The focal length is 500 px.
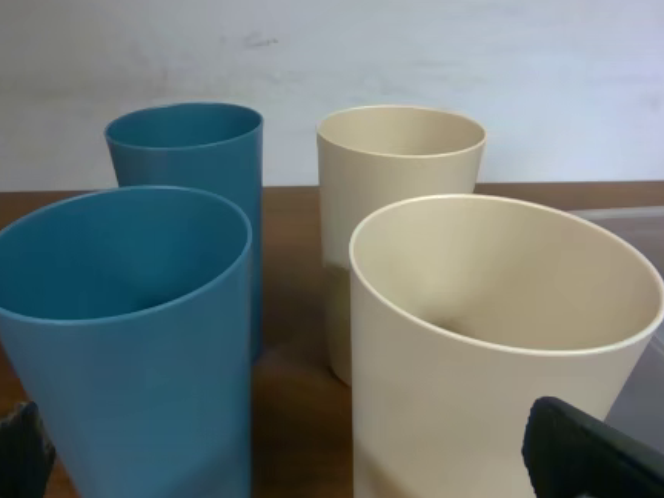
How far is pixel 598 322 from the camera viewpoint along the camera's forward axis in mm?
167

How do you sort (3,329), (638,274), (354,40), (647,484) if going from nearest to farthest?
1. (647,484)
2. (3,329)
3. (638,274)
4. (354,40)

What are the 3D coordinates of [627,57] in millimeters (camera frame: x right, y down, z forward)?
(326, -212, 577)

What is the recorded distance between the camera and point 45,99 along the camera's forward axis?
0.55 metres

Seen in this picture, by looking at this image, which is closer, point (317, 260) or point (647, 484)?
point (647, 484)

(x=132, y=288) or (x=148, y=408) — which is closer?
(x=148, y=408)

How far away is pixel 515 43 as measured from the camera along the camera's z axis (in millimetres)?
561

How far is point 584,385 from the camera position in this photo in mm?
125

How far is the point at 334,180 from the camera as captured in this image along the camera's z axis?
260 millimetres

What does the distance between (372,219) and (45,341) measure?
4.23 inches

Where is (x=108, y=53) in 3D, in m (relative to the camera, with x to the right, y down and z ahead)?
(-0.249, -0.218, 0.535)

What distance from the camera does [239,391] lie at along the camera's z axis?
17.5cm

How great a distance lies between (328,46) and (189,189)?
41.6 centimetres

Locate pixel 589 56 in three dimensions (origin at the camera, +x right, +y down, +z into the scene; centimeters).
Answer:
(28.3, -21.3, 57.3)

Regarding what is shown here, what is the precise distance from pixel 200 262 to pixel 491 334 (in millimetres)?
124

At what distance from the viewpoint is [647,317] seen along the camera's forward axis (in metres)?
0.14

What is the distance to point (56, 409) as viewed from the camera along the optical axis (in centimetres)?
14.1

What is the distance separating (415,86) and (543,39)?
0.14 metres

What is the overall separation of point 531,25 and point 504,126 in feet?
0.36

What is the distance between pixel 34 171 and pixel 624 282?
0.65 m

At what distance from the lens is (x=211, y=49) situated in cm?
54.1

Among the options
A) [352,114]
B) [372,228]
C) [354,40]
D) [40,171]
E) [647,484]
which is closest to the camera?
[647,484]

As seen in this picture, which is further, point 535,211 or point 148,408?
point 535,211
